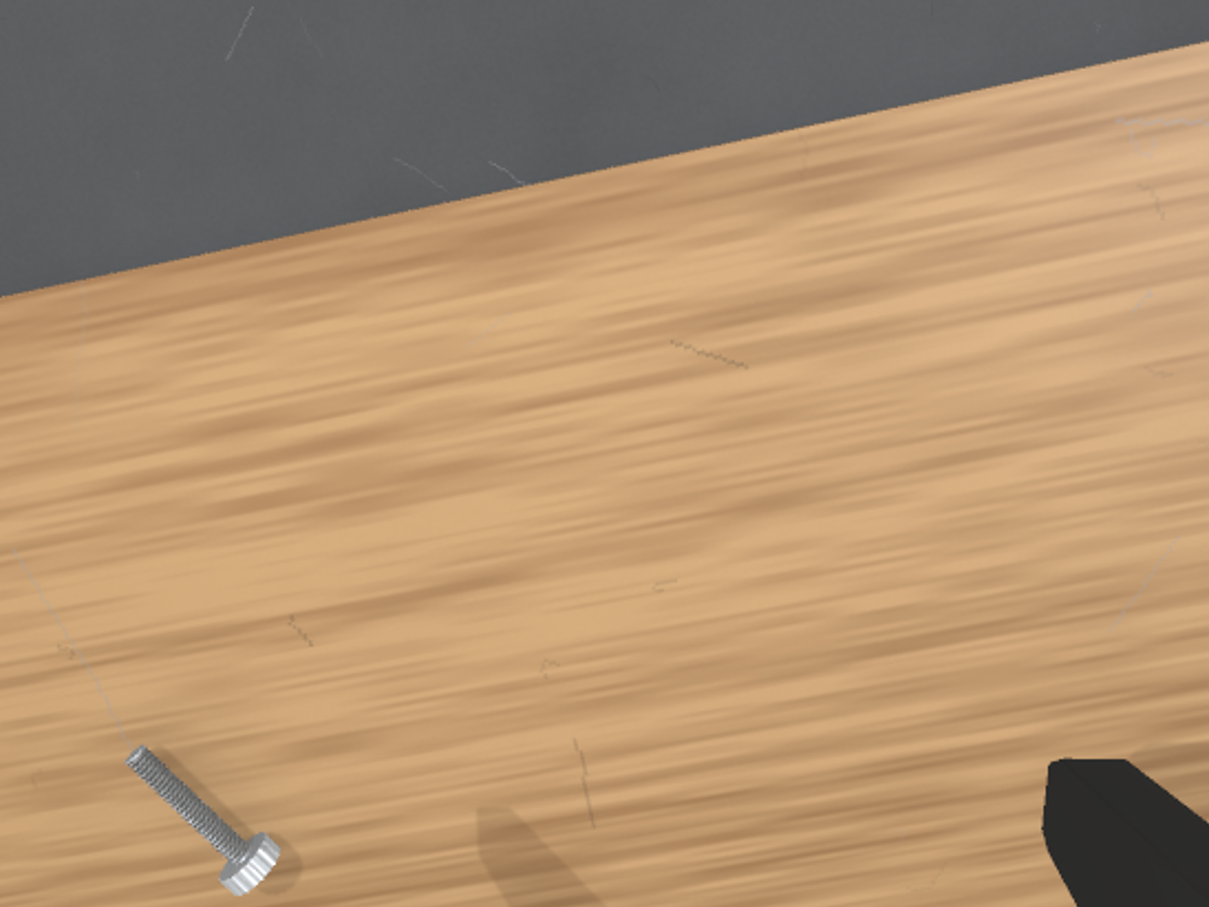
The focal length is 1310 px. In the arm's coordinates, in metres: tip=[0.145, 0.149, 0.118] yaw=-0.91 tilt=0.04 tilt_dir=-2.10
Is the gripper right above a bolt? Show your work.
Bolt: pixel (210, 826)
Where the gripper would land: (497, 430)
Gap right in the picture ≈ -0.055 m
Gap up in the picture ≈ -0.076 m
Picture right, in the arm's axes = (cos(yaw), sin(yaw)) = (cos(-0.91), sin(-0.91)) = (0.614, -0.790)
Picture up, in the arm's axes = (-sin(yaw), cos(yaw)) = (0.790, 0.614)
Move = gap right · picture right + gap up · picture up = -0.055 · (0.614, -0.790) + (-0.076) · (0.790, 0.614) = (-0.094, -0.003) m
New position = tip + move = (0.145, 0.149) + (-0.094, -0.003) = (0.051, 0.146) m
Length of the move = √((-0.094)² + (-0.003)²) = 0.094 m
Lined up (within 0.02 m)? 0.094 ≥ 0.02, so no
